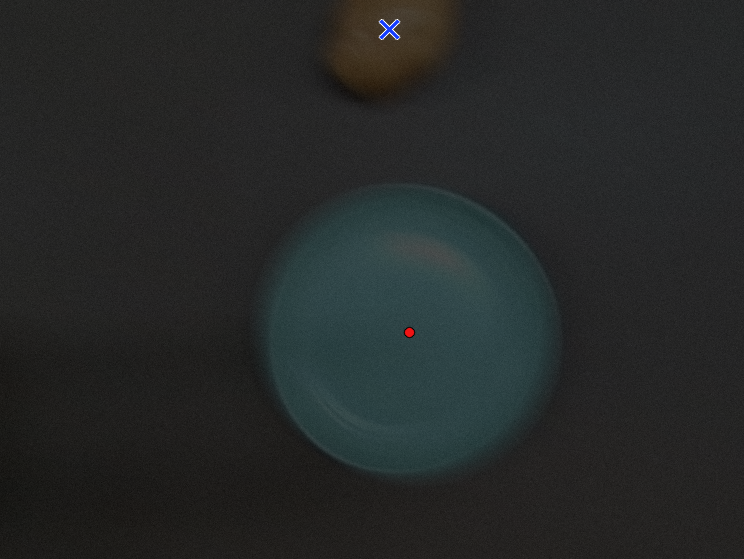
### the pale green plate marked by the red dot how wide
Roughly 19.9 cm

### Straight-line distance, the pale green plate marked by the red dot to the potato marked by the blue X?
Roughly 19.6 cm

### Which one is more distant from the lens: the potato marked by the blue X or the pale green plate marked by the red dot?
The pale green plate

